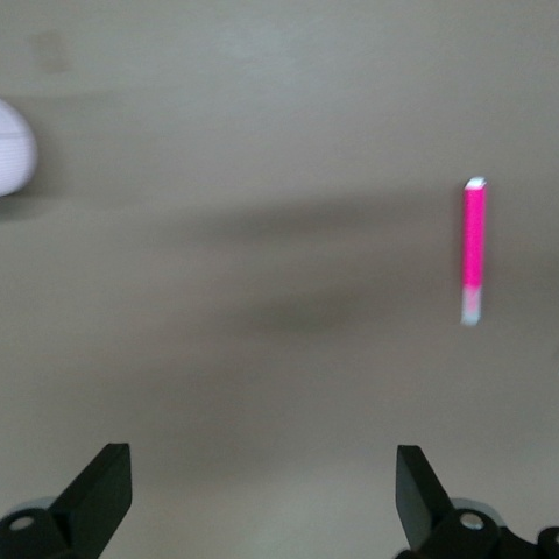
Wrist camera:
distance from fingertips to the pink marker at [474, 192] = 30.2 cm
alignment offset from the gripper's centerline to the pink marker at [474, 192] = right 16.2 cm, up 12.0 cm
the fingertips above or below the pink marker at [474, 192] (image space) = below
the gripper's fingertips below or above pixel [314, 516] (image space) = above
